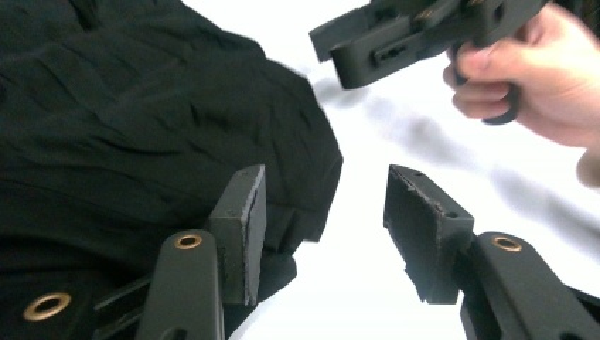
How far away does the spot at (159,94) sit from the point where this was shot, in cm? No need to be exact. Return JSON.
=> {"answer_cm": 18}
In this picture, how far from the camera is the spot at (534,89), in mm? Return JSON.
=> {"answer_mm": 177}
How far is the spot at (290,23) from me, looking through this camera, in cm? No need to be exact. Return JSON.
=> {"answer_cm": 29}
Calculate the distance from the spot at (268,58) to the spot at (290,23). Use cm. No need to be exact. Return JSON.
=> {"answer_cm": 8}
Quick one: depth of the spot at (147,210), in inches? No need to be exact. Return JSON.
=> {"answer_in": 5}
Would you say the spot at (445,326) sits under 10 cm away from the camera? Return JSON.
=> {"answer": false}
